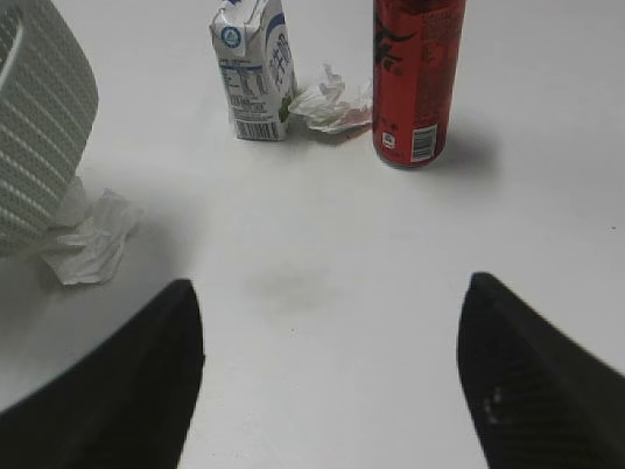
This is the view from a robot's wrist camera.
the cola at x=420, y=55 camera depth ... 34.0 cm.
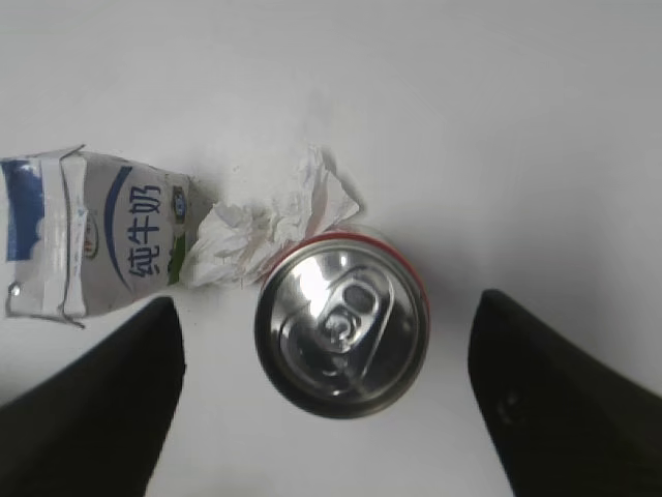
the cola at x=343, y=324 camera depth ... 15.4 cm.
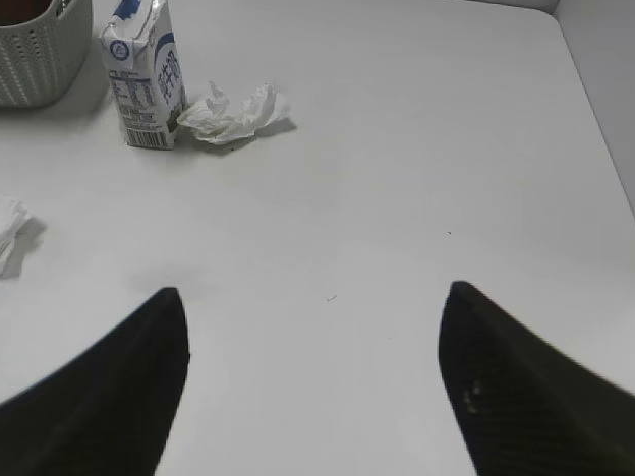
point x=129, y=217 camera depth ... 38.7 cm.
